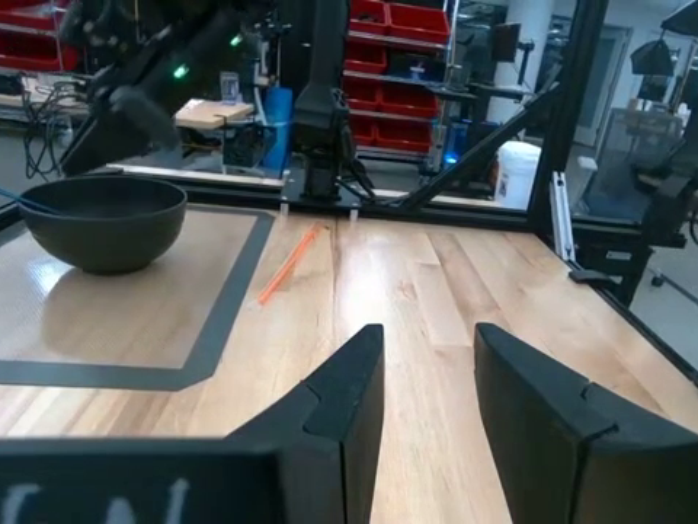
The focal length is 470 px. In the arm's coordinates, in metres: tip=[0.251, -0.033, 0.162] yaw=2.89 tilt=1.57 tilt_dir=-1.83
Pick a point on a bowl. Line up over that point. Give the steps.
Bowl: at (115, 230)
Spot straight below the gripper: below the picture
Offset right in the picture ≈ -0.247 m
Offset up in the picture ≈ 0.313 m
Picture right, in the arm's axes = (cos(yaw), sin(yaw)) = (cos(2.89), sin(2.89)) = (-0.969, 0.249)
Picture up, in the arm's axes = (-sin(yaw), cos(yaw)) = (-0.249, -0.969)
Move = offset right × picture right + offset up × picture up = -0.247 × (-0.969, 0.249) + 0.313 × (-0.249, -0.969) = (0.161, -0.365) m
New position = tip + move = (0.251, -0.033) + (0.161, -0.365) = (0.412, -0.398) m
Distance to move = √(0.161² + (-0.365)²) = 0.399 m
Lined up already (within 0.02 m)? 0.399 ≥ 0.02, so no
